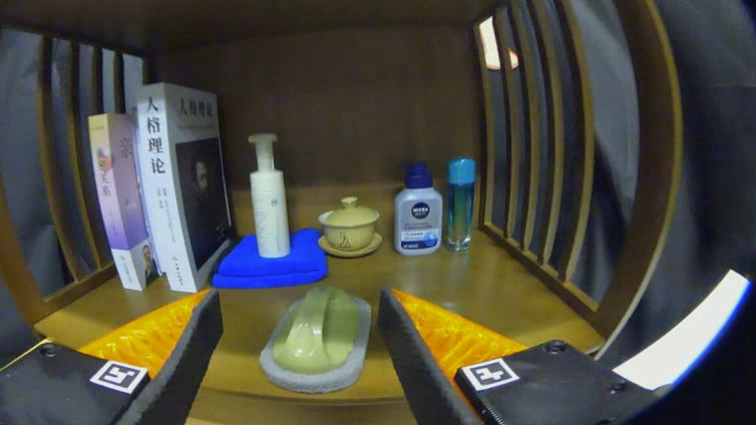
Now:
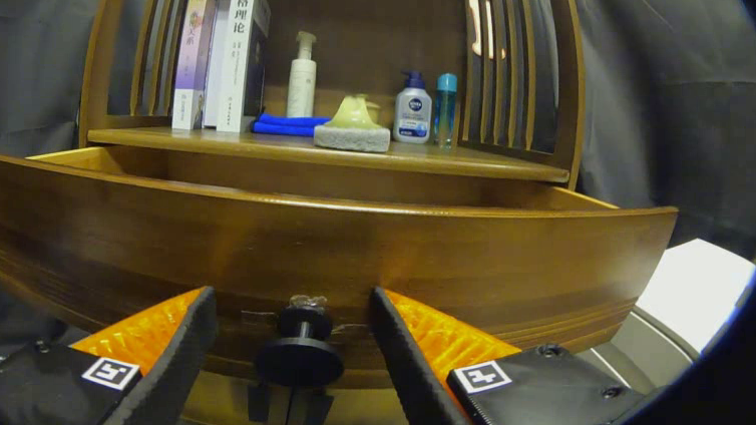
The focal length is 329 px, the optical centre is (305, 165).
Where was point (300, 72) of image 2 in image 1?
[262, 192]
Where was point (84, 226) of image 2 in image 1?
out of view
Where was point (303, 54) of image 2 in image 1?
[263, 164]
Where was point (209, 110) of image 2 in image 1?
[161, 259]
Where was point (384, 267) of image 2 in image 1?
out of view
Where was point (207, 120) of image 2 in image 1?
[163, 268]
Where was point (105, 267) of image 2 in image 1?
out of view
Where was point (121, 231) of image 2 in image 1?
out of view
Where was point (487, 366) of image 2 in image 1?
on the gripper
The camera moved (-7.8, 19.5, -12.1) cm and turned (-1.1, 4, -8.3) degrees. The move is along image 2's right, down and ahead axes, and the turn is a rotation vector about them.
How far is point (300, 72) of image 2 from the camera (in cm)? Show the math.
Match in image 1: (262, 192)
Lens distortion: too large to triangulate
Estimated depth ≈ 52.0 cm
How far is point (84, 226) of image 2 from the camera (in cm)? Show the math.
Match in image 1: out of view, so can't triangulate
Estimated depth ≈ 14.3 cm
